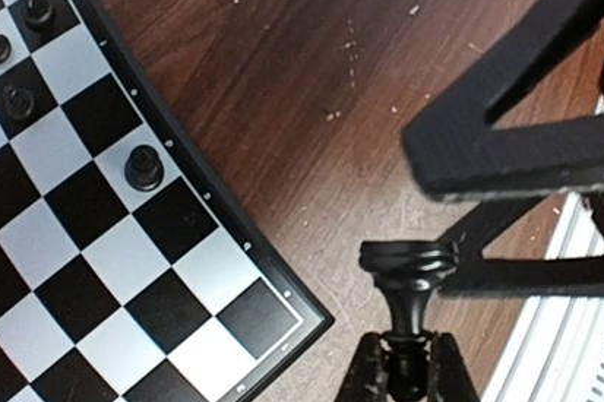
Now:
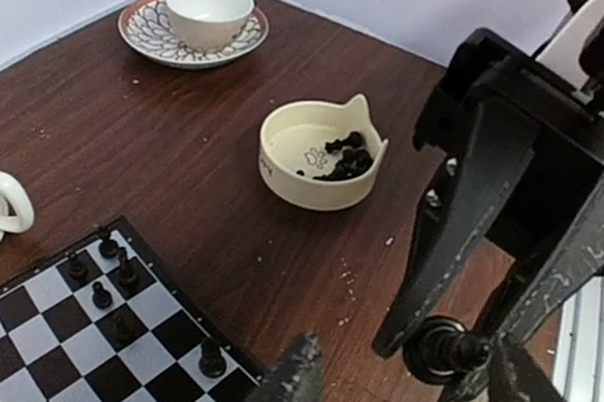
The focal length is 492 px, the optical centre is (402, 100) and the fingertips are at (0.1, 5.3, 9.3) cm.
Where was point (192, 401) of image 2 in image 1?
[109, 225]
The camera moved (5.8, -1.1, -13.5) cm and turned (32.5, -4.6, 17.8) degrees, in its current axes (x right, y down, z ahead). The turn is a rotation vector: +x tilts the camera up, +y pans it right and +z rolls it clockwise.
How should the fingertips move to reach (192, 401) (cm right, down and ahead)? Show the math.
In image 1: (109, 225)
Lens distortion: too large to triangulate
Depth ~ 26.8 cm
Right of the camera ~ -14.1 cm
Down from the camera ~ 20.2 cm
Offset = (right, down, depth) - fingertips = (-14.1, 20.2, 26.8) - (0.1, 5.3, 9.3) = (-14.2, 14.9, 17.5) cm
Would closing now pinch that exact spot? no
